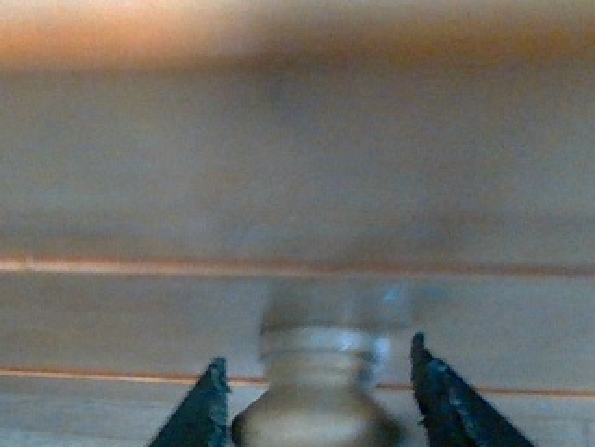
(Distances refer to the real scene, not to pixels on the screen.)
Question: How far does the point at (499, 332) sit from the point at (195, 110)?
Answer: About 5.5 cm.

Question: Check which of the point at (499, 332) and the point at (436, 249) is farther from the camera.
Answer: The point at (499, 332).

Question: is the point at (269, 204) further away than 13 cm from cam
Write 1 for yes and 0 for no.
Answer: 0

Question: Which is the more faraway one, the point at (195, 110) or the point at (479, 420)?
Answer: The point at (479, 420).

Question: what depth is the point at (482, 412) at
Answer: About 8.4 cm.

Question: What is the direct line distance between the point at (456, 381) and the point at (479, 420)?
Answer: About 0.6 cm.

Question: What's the z-distance of the point at (456, 381) from the camera?
Answer: About 8.7 cm.

Question: For the log: distance between the point at (482, 412) and the point at (269, 204)?
Answer: About 3.5 cm.

